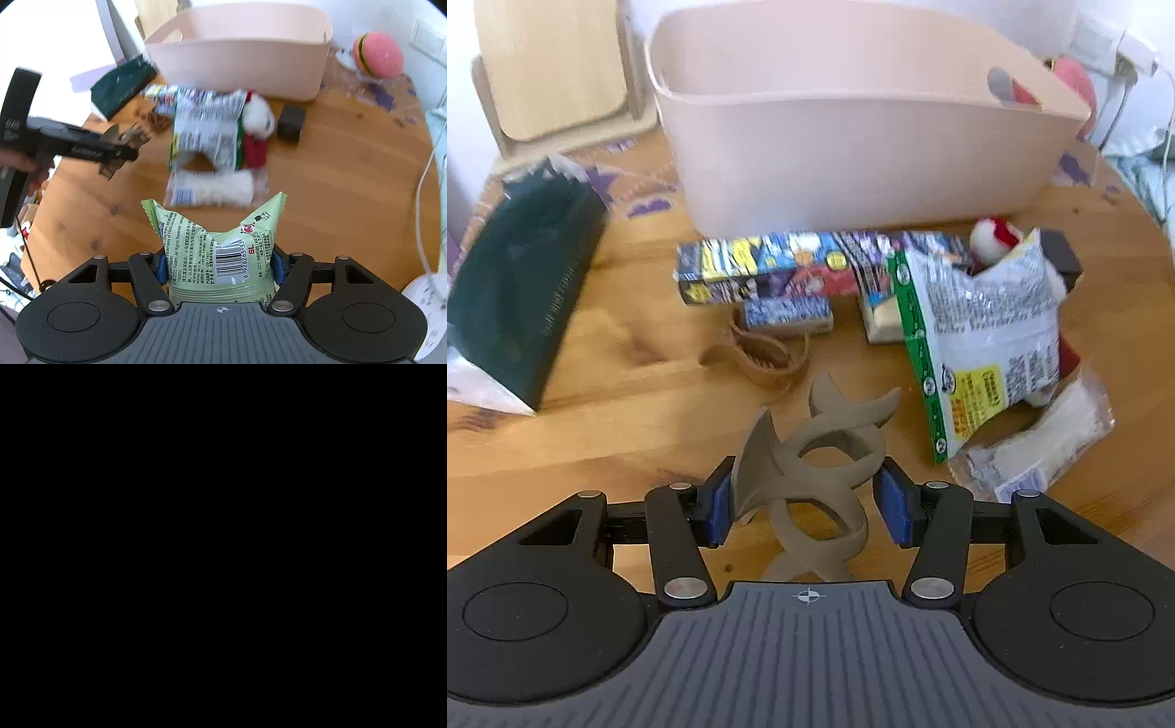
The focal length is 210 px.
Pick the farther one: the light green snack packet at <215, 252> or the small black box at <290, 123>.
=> small black box
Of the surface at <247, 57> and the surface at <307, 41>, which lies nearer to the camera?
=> surface at <307, 41>
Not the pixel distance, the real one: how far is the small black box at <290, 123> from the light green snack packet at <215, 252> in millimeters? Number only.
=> 211
